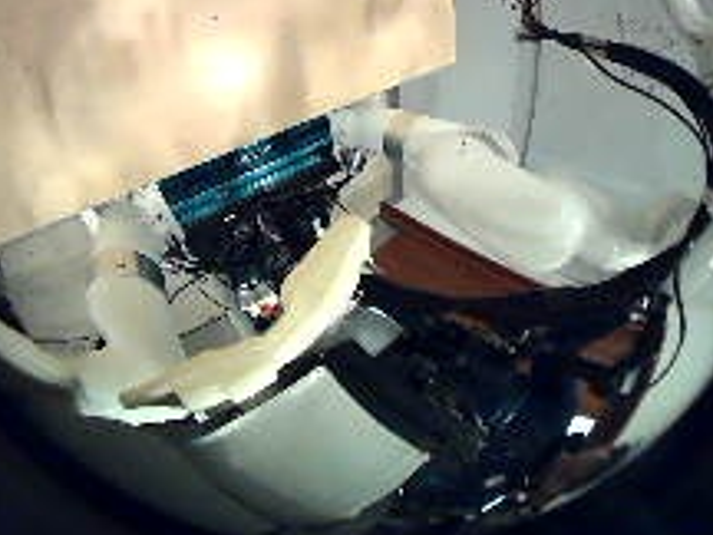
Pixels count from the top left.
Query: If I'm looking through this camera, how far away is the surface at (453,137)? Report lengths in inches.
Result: 11.1
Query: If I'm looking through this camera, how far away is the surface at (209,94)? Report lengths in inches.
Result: 9.1
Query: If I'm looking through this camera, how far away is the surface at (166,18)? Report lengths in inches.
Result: 5.3
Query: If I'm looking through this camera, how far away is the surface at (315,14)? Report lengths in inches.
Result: 8.6
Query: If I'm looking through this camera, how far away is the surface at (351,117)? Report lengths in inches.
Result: 15.9
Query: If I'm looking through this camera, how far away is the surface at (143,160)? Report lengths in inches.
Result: 9.6
